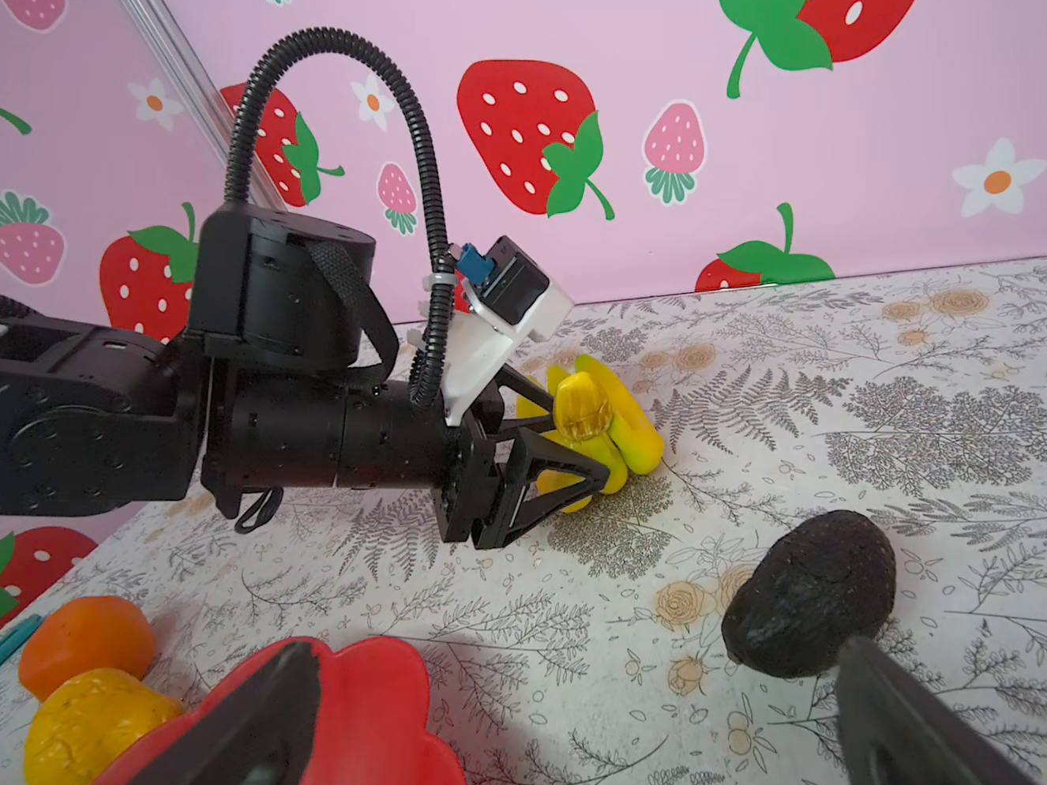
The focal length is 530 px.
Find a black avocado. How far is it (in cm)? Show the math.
Position in the image: (816, 594)
Endpoints: (761, 671), (874, 524)
Apparent size = sqrt((874 - 761)^2 + (671 - 524)^2) = 185 px
Physical size ≈ 8.4 cm
Depth = focal length * physical size / apparent size = 530 * 8.4 / 185 = 24.1 cm
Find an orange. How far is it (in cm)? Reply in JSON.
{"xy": [95, 633], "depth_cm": 39.3}
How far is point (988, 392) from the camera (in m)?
0.353
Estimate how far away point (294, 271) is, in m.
0.226
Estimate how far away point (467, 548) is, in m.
0.407
